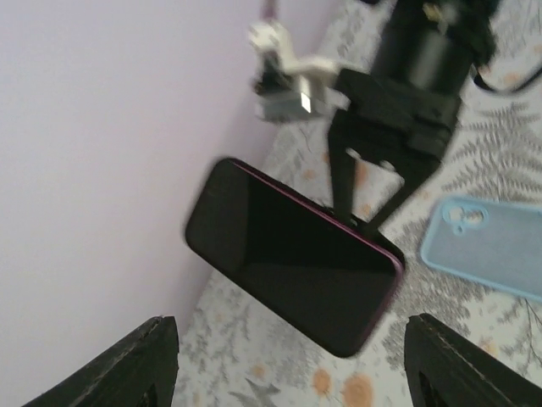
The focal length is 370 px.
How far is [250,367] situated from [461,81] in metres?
0.362

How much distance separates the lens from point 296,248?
0.784 ft

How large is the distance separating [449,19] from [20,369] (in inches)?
18.46

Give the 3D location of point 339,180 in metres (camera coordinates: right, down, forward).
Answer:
(0.041, -0.014, 0.221)

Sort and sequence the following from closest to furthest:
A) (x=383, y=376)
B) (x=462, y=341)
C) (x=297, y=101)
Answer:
1. (x=462, y=341)
2. (x=297, y=101)
3. (x=383, y=376)

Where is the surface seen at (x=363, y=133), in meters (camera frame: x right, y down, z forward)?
(0.052, -0.039, 0.202)

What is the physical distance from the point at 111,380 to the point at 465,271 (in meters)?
0.334

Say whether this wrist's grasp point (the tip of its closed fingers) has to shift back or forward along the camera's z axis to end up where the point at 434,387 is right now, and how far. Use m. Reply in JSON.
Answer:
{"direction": "back", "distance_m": 0.018}

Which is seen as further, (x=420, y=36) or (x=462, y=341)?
(x=420, y=36)

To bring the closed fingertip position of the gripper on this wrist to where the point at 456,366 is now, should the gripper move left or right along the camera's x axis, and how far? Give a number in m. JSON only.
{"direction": "right", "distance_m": 0.029}

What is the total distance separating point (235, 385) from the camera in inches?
16.52

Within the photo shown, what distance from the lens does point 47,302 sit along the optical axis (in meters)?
0.380

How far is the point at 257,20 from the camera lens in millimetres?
515

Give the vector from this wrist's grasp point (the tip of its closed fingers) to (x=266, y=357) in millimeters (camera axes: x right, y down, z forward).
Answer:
(-10, 139, 317)

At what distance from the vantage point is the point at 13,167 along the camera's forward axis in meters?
0.340

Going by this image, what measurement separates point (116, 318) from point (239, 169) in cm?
29.0

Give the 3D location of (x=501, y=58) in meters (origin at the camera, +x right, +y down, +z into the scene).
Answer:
(0.261, -0.164, 0.401)

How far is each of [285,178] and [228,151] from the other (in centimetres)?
8.9

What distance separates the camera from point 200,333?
487 mm

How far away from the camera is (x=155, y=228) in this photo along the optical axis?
1.489 feet

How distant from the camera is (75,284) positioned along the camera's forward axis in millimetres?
397

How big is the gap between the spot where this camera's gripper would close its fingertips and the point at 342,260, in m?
0.136

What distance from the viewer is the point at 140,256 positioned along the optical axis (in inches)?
17.57

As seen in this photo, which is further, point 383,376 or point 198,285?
point 198,285

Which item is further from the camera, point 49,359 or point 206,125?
point 206,125

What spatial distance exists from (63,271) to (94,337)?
0.294 ft

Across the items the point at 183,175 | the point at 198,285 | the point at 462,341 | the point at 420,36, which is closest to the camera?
the point at 462,341
